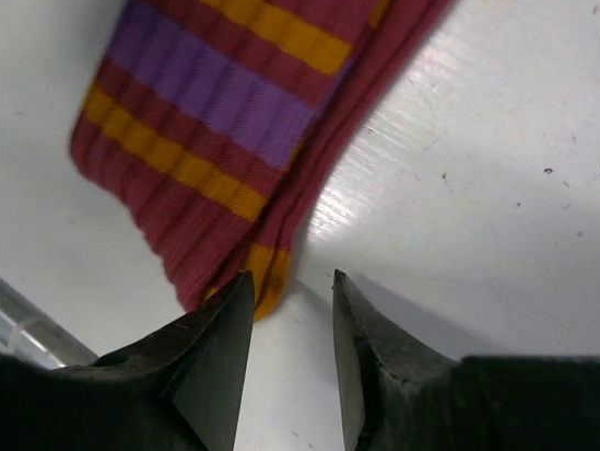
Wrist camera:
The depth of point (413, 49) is 5.3in.
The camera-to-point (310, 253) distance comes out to 6.4in.
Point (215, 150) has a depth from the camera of 5.7in.
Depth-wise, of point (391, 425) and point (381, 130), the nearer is point (391, 425).
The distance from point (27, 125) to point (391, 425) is 8.6in.
